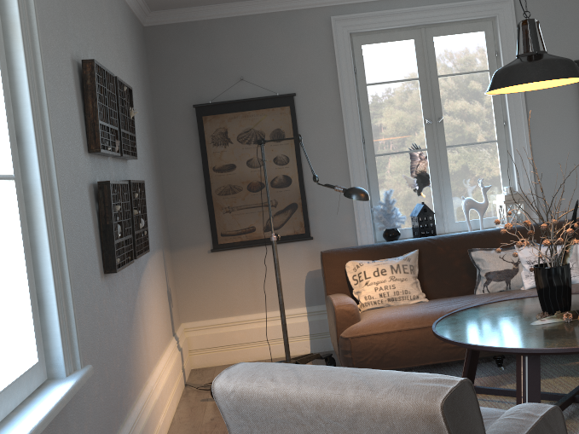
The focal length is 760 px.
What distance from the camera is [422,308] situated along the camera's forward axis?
188 inches

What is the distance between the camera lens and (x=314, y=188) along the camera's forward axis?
231 inches

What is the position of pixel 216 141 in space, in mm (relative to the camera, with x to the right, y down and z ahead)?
(-560, -581, 5772)

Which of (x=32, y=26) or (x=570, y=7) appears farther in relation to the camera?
(x=570, y=7)

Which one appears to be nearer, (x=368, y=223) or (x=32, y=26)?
(x=32, y=26)

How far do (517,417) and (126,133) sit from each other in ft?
8.43

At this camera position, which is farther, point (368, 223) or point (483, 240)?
point (368, 223)

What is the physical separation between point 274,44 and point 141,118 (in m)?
1.29

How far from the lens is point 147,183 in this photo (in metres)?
5.03

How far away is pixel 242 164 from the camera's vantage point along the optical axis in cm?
579

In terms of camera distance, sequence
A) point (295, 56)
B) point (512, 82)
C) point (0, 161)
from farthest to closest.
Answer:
point (295, 56)
point (512, 82)
point (0, 161)

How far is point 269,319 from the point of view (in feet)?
19.2

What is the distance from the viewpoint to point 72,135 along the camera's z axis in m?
3.11

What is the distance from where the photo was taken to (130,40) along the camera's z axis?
5037 mm

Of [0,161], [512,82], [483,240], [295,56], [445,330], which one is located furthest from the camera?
[295,56]

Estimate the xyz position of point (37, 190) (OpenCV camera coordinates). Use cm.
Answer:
(-84, -9, 253)

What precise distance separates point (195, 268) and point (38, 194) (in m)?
3.36

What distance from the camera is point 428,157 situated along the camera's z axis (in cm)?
592

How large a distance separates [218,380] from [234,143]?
3643 mm

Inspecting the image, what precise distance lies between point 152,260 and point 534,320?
2344 mm

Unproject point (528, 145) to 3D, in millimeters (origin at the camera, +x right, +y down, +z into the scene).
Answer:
(1865, -560, 5874)

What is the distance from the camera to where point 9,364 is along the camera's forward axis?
8.37 ft

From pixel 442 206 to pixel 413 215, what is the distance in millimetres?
291
